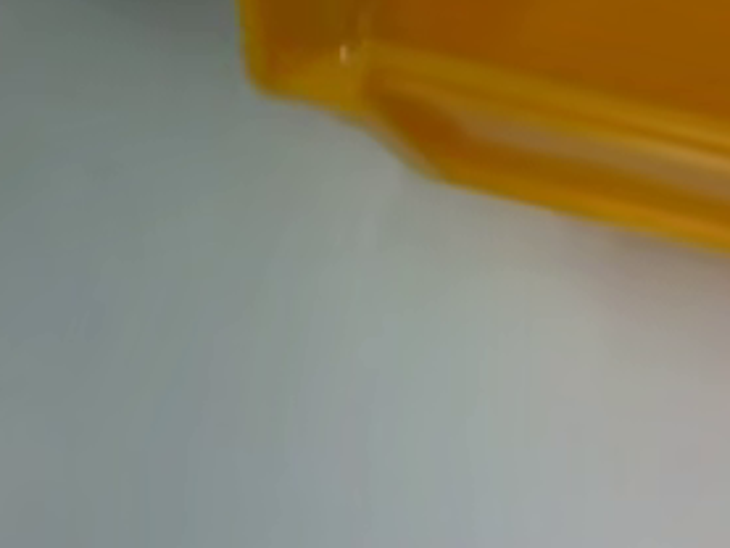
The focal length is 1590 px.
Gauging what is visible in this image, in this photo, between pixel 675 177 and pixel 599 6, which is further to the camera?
pixel 599 6

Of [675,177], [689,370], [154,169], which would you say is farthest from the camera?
[154,169]

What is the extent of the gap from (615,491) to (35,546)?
9.1 cm

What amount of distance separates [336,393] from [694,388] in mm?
52

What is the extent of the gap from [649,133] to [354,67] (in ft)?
0.11

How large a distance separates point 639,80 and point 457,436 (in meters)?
0.06

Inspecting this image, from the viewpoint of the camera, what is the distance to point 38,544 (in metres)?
0.25

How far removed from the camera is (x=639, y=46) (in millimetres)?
243

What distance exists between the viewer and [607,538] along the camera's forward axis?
232mm

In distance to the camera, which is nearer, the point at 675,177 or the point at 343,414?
the point at 675,177

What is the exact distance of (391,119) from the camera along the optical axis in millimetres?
195

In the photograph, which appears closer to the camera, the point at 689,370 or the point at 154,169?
the point at 689,370

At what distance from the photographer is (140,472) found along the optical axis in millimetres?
250

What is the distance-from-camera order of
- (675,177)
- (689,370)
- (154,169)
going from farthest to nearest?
(154,169) > (689,370) > (675,177)

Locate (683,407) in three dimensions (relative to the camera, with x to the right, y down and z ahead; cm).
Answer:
(4.5, 1.9, 23.3)

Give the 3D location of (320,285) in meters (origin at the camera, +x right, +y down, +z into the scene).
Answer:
(-0.007, 0.002, 0.249)

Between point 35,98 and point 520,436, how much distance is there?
0.326 ft

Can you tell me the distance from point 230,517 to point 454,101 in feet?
0.28

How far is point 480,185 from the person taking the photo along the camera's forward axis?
0.22 metres

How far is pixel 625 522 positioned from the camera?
0.762ft

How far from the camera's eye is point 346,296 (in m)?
0.25

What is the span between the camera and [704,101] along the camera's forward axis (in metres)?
0.24

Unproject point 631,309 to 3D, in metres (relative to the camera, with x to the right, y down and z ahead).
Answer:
(0.039, 0.005, 0.238)
